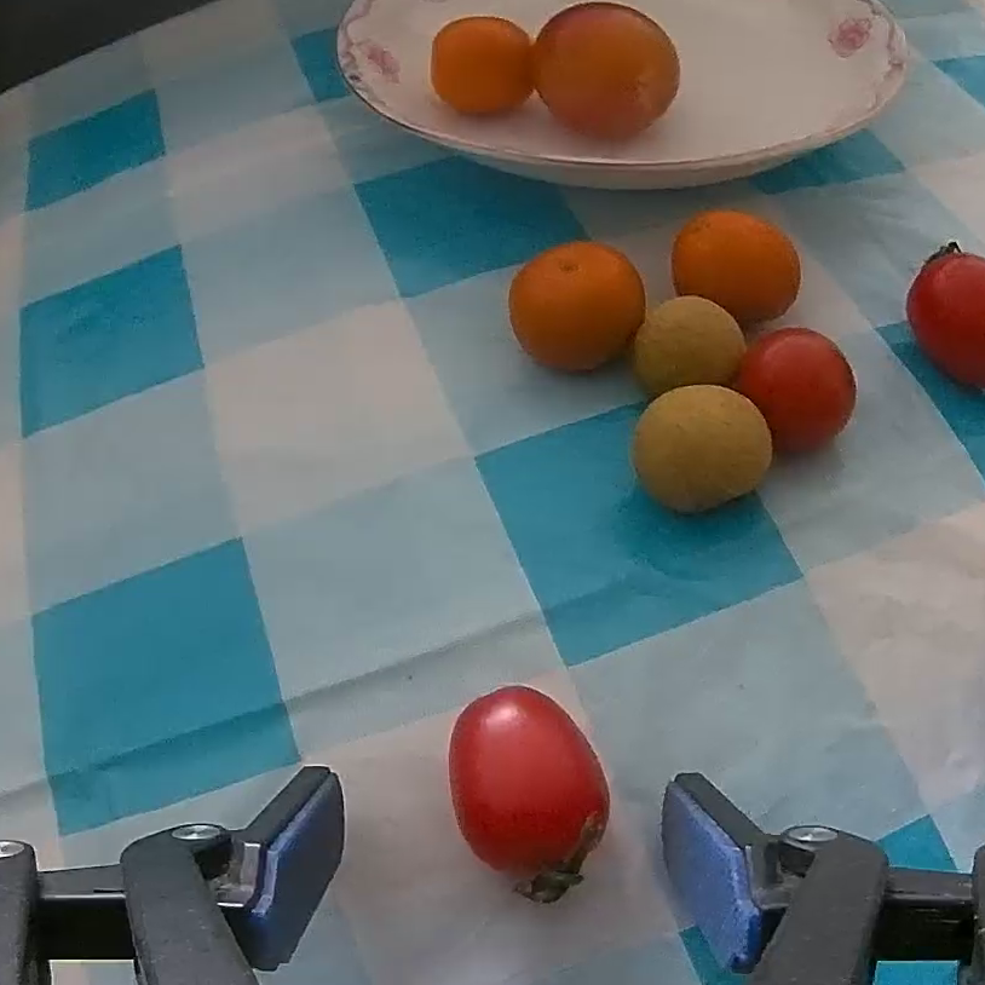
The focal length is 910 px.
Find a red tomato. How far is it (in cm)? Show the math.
Position in the image: (525, 795)
Edges: (466, 707), (582, 867)
Apparent size = √((582 − 466)² + (867 − 707)²) = 198 px
True size ≈ 3.4 cm
Depth = focal length × true size ÷ apparent size = 910 × 3.4 ÷ 198 = 15.6 cm
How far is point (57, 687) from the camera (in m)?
0.186
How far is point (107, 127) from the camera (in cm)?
29.4
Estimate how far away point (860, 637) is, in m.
0.182
